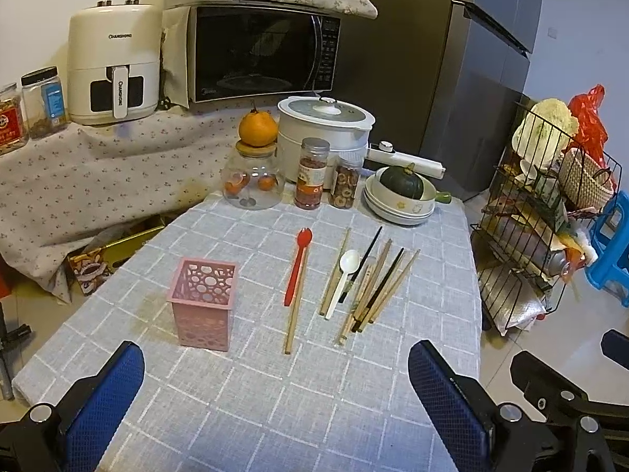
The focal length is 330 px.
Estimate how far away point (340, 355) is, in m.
0.436
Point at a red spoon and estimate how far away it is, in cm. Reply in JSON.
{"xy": [305, 235], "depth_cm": 62.6}
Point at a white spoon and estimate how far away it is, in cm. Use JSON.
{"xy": [350, 261], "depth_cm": 57.4}
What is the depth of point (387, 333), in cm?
47.1
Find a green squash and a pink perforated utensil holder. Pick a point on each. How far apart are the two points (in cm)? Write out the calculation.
Green squash: at (399, 180), depth ~ 65.2 cm
Pink perforated utensil holder: at (203, 289), depth ~ 41.0 cm
Difference in the image plane ~ 41.2 cm
Depth difference = 65.2 - 41.0 = 24.2 cm
Straight-line distance = sqrt(difference in the image plane**2 + depth difference**2) = sqrt(41.2**2 + 24.2**2) = 47.8 cm
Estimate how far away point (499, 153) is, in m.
1.297
